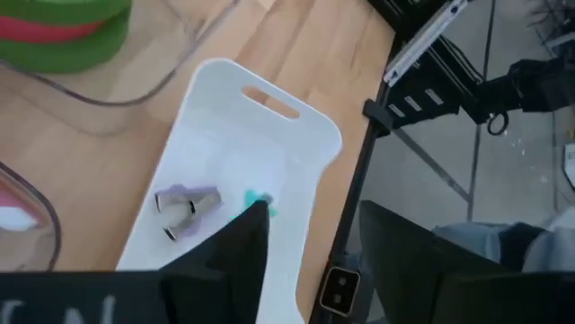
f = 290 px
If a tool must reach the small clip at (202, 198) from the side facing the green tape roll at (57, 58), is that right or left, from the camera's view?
left

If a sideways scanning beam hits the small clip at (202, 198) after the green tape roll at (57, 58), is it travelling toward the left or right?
right

